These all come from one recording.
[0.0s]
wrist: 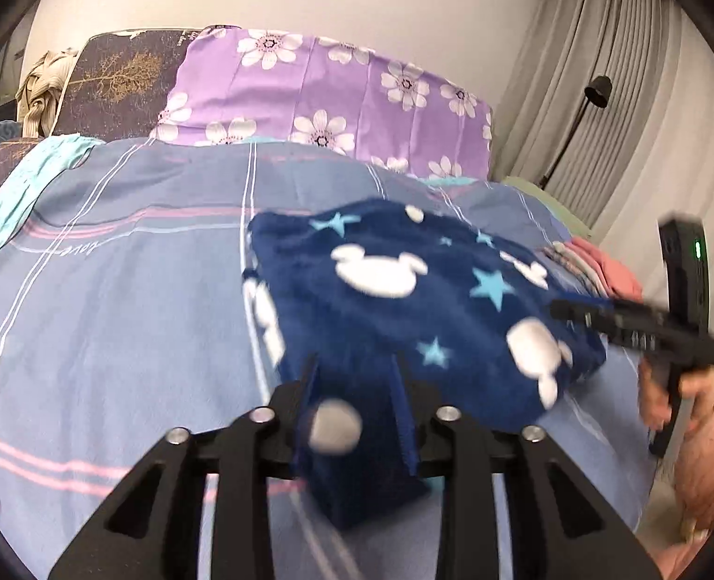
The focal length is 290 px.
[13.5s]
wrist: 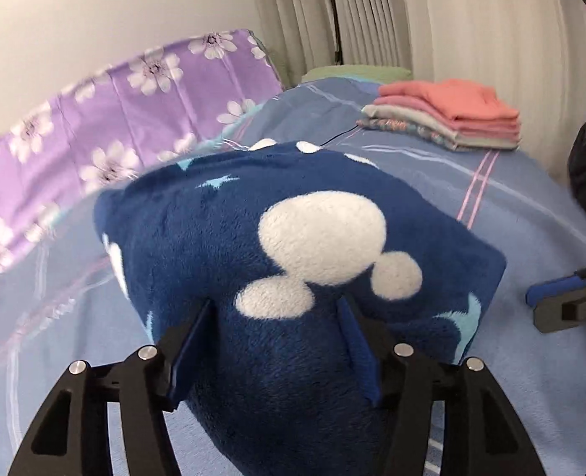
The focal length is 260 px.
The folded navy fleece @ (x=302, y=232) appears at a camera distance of 0.120 metres.
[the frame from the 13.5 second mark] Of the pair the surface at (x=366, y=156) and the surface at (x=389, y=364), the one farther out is the surface at (x=366, y=156).
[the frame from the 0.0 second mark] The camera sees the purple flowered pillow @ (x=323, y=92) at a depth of 0.876 metres.
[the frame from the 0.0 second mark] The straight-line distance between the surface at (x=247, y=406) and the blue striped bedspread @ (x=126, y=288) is 0.168 metres.
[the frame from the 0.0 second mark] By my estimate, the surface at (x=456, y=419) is 0.072 metres from the camera.
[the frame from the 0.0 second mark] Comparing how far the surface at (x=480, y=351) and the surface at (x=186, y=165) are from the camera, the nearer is the surface at (x=480, y=351).
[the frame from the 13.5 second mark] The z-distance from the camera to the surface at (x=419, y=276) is 0.118 metres.
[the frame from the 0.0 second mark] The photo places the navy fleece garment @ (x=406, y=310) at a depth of 0.212 metres.
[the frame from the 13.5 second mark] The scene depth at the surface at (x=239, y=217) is 0.126 metres.
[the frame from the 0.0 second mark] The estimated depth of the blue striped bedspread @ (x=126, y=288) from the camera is 0.204 metres.
